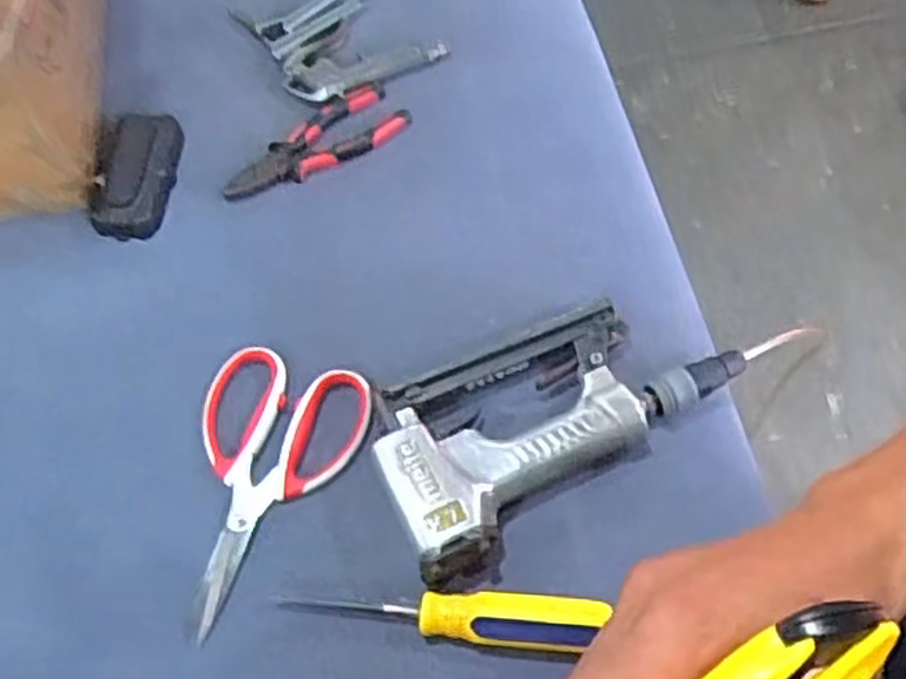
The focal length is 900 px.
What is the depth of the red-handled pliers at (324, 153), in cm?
70.9
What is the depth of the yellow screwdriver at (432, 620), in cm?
53.1
